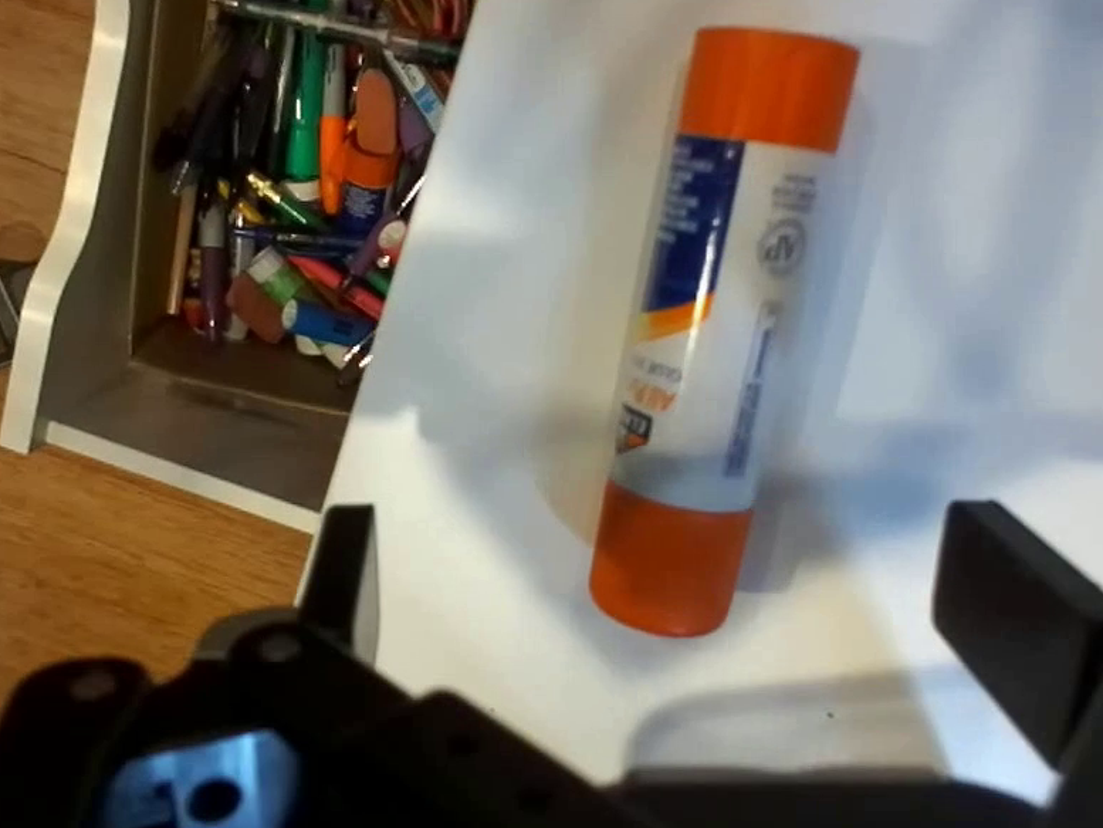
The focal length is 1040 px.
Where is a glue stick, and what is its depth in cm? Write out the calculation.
Pixel: (726, 325)
Edges: (646, 632), (781, 32)
Size in the image = sqrt((781 - 646)^2 + (632 - 32)^2) = 615 px
True size ≈ 10.8 cm
Depth = focal length * true size / size in the image = 1040 * 10.8 / 615 = 18.3 cm
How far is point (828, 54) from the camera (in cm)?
17.1
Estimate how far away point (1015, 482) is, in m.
0.21
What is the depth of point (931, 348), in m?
0.21
